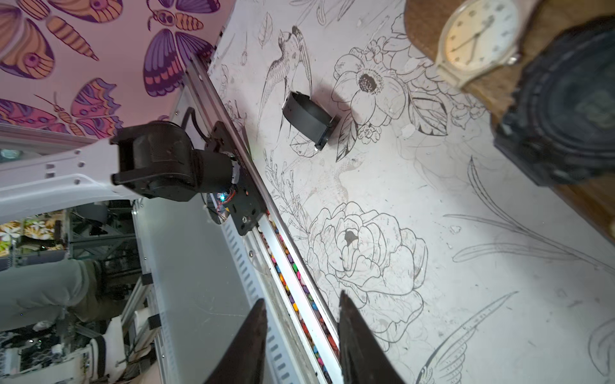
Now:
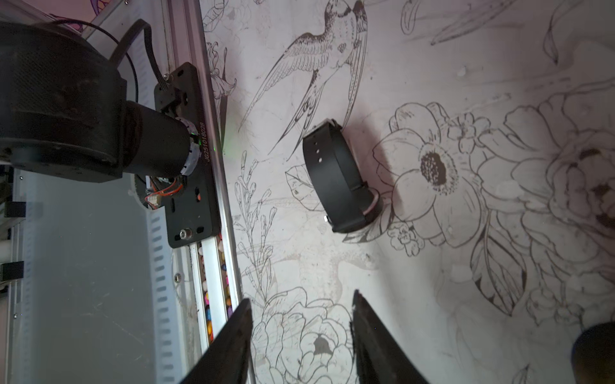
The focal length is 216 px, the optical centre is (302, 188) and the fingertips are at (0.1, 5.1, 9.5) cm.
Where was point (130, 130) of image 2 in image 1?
[197, 164]
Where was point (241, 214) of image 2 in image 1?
[274, 188]
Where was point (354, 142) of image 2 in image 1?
[320, 100]
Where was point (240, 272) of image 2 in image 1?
[286, 225]
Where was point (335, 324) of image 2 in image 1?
[352, 216]
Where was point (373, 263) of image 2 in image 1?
[358, 162]
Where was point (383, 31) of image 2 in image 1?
[311, 32]
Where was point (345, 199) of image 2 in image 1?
[322, 130]
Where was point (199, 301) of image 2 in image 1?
[269, 262]
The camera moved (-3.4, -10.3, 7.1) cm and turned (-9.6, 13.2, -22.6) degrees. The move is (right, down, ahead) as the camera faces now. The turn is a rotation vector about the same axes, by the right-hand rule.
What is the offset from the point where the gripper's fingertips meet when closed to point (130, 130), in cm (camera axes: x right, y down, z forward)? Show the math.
Same point in image 1: (197, 164)
Lens distortion: small
Without the rotation = (197, 164) rotated by (9.6, -13.2, 22.6) degrees = (150, 62)
Disparity in y = 62 − 130 = -68 px
Pixels from centre = 62 − 188 = -126 px
Depth = (focal length × move down − pixels from centre × move ahead) ÷ disparity = (216 × (-10.3) − (-126) × 7.1) ÷ (-68) = (-2224.8 − (-894.6)) ÷ (-68) = -1330.2 ÷ (-68) = 19.6 cm
Right of the camera ≈ -15.6 cm
Down from the camera ≈ -4.8 cm
From the fingertips = (right, down, depth) − fingertips = (-15.6, -4.8, 19.6) − (0.1, 5.1, 9.5) = (-15.7, -9.9, 10.1) cm
Would the fingertips close on that exact spot? no
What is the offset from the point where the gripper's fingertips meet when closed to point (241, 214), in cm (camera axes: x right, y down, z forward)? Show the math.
Same point in image 1: (274, 188)
Lens distortion: small
Without the rotation = (274, 188) rotated by (9.6, -13.2, 22.6) degrees = (231, 129)
Disparity in y = 129 − 214 = -85 px
Pixels from centre = 129 − 188 = -59 px
Depth = (focal length × move down − pixels from centre × move ahead) ÷ disparity = (216 × (-10.3) − (-59) × 7.1) ÷ (-85) = (-2224.8 − (-418.9)) ÷ (-85) = -1805.9 ÷ (-85) = 21.2 cm
Right of the camera ≈ -6.0 cm
Down from the camera ≈ 2.4 cm
From the fingertips = (right, down, depth) − fingertips = (-6.0, 2.4, 21.2) − (0.1, 5.1, 9.5) = (-6.1, -2.7, 11.7) cm
Would the fingertips close on that exact spot? no
